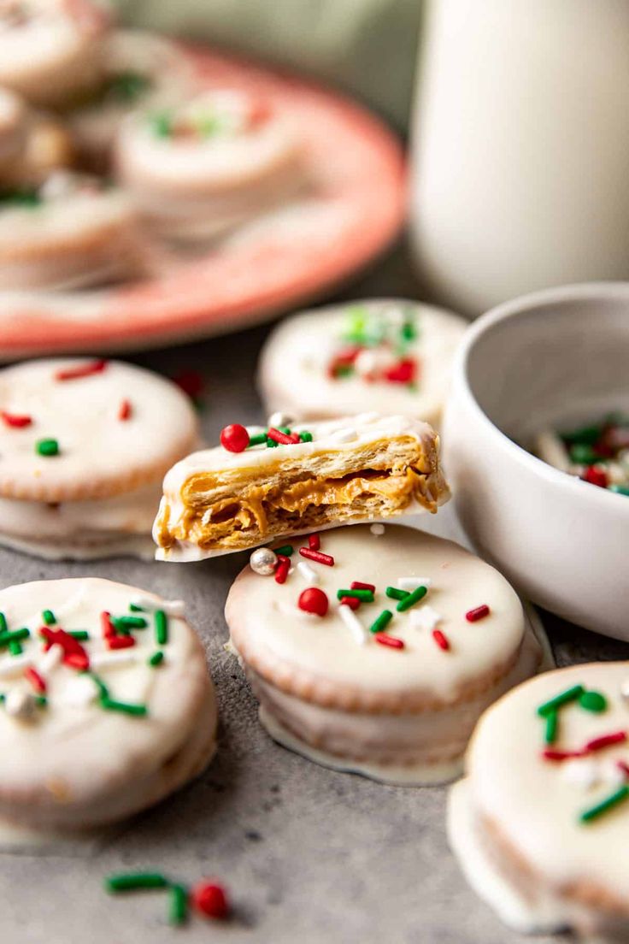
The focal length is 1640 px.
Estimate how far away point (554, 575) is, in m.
0.27
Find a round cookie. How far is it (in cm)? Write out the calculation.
Pixel: (379, 650)
Opposite edges: (231, 633), (537, 666)
Apparent span = sqrt((537 - 231)^2 + (666 - 633)^2) = 308 px
Real span: about 4.8 cm
Distance from the camera = focal length * real span / apparent span = 1640 * 4.8 / 308 = 25.6 cm
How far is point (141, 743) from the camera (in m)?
0.24
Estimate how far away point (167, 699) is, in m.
0.25
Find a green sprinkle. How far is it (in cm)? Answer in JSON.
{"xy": [135, 882], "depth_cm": 23.9}
